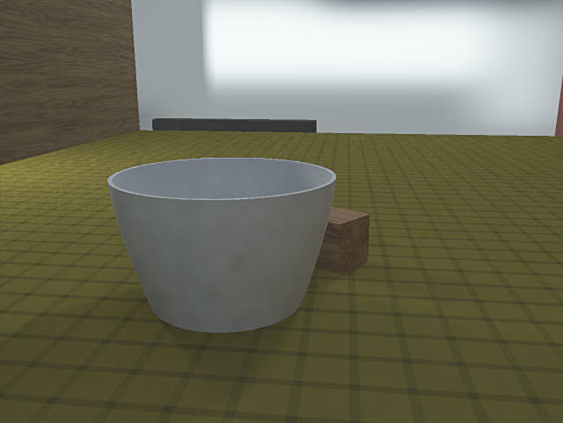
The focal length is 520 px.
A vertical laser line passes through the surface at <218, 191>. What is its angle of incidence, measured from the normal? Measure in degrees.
78

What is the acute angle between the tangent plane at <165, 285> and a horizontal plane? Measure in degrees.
74

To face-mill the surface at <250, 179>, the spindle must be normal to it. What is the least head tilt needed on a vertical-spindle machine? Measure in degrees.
80

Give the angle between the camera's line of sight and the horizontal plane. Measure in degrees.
15

